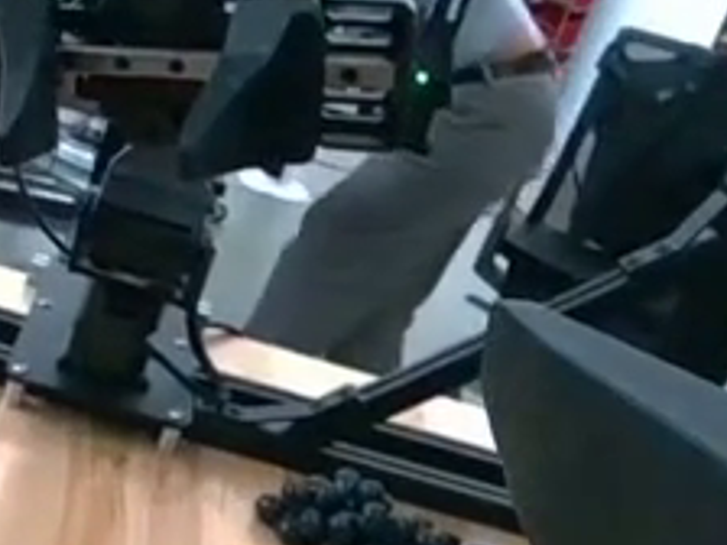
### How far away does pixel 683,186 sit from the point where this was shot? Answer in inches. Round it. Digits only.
106

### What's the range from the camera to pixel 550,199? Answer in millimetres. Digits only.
2834

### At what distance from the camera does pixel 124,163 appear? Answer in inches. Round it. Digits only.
25

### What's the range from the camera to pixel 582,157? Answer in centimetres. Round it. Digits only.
274

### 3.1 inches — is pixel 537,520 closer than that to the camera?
no

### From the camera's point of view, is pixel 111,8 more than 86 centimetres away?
no

